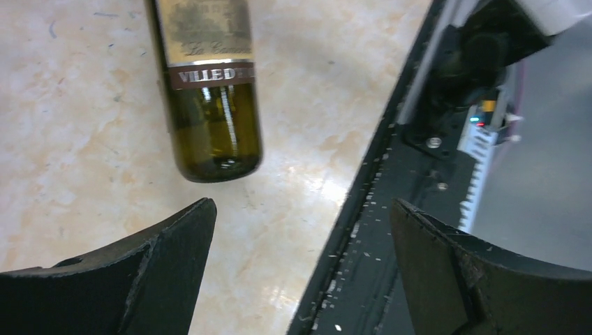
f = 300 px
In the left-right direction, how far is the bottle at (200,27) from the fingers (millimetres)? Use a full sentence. I need to move sideways to line up with the bottle at (200,27), and the move is 66 mm left.
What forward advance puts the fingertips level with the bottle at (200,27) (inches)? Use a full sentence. Along the gripper's pointing direction, the bottle at (200,27) lies ahead of the fingertips by 4 in.
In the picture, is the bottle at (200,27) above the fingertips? Yes.
